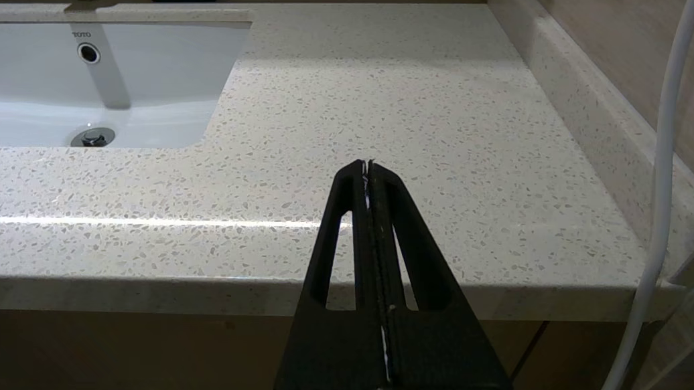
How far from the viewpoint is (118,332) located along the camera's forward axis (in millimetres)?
307

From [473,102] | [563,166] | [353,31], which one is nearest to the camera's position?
[563,166]

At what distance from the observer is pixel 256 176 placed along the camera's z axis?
0.309m

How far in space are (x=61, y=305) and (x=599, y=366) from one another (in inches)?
14.57

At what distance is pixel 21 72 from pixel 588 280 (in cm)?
73.9

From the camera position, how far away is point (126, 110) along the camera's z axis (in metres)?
0.624

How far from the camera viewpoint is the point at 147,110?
62.1cm

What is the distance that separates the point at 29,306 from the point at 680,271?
38.6 centimetres

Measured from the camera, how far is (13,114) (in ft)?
2.024

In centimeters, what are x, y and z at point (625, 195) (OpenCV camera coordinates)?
(18.3, 0.0, 28.7)

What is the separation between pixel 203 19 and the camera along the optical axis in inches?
21.73

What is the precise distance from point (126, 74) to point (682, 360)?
2.200 ft

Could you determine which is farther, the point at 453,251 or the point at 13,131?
the point at 13,131

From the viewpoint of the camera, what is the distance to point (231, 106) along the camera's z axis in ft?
1.251

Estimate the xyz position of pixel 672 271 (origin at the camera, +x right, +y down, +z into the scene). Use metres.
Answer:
(0.182, 0.043, 0.245)

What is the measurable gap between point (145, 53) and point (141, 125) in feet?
0.325

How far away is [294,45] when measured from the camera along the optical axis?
47.1 centimetres

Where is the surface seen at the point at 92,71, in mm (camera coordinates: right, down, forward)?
(-362, -176, 599)

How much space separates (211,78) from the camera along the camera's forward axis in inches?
23.51

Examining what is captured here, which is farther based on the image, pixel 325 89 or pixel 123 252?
pixel 325 89

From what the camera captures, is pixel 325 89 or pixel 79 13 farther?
pixel 79 13

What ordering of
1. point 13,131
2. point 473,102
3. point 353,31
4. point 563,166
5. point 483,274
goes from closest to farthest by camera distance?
point 483,274 < point 563,166 < point 473,102 < point 353,31 < point 13,131

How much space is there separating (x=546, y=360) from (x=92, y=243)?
0.327 m
